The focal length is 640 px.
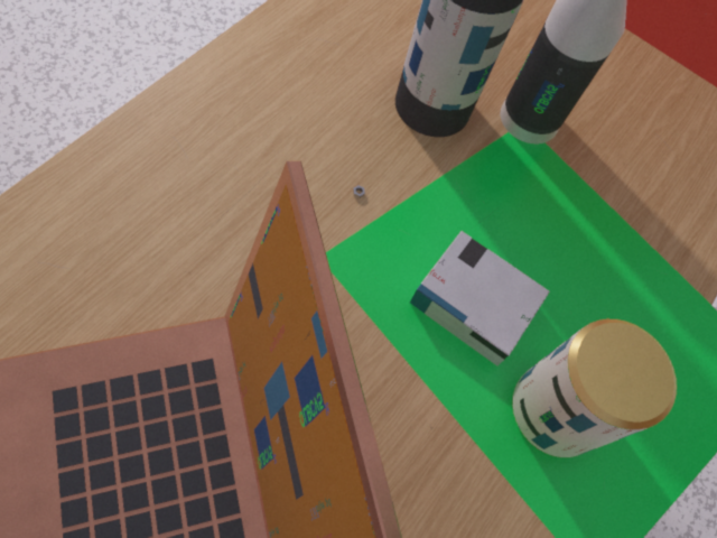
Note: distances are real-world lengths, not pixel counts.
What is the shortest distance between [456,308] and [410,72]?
0.217 meters

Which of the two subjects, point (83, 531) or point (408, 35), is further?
point (408, 35)

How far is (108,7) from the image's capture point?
4.886 feet

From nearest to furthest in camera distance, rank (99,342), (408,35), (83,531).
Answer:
1. (83,531)
2. (99,342)
3. (408,35)

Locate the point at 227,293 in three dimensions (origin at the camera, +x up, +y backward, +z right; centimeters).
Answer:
(-1.9, -51.4, -10.4)

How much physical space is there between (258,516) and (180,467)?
62 millimetres

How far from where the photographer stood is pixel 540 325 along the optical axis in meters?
0.540

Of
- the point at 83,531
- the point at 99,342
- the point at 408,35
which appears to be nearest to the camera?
the point at 83,531

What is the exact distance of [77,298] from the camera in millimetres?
495

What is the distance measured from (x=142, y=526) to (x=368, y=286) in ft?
0.793

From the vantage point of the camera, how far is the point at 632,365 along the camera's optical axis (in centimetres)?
41.3

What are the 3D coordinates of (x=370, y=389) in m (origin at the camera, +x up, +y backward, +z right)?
(-0.093, -0.496, 0.009)

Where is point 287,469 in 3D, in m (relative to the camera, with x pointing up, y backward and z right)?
(-0.116, -0.372, -0.041)

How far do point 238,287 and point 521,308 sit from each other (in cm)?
22.5

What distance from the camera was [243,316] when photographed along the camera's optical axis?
43.7cm

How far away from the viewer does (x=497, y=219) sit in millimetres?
581

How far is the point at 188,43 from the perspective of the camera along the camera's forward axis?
58.15 inches

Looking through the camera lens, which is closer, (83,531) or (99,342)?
(83,531)

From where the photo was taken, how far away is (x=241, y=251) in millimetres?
532

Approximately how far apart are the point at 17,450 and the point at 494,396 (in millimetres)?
345

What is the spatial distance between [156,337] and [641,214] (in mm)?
450

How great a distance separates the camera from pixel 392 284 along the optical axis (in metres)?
0.538
